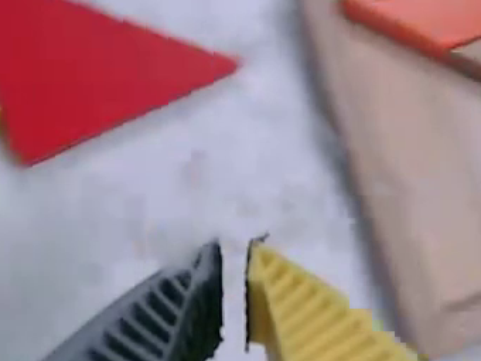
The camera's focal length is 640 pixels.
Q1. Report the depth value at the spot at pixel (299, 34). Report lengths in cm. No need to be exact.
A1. 20 cm

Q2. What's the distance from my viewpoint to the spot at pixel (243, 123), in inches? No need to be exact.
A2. 8 in

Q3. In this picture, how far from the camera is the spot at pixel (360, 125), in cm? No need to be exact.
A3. 20 cm

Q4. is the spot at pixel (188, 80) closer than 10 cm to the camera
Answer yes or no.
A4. no

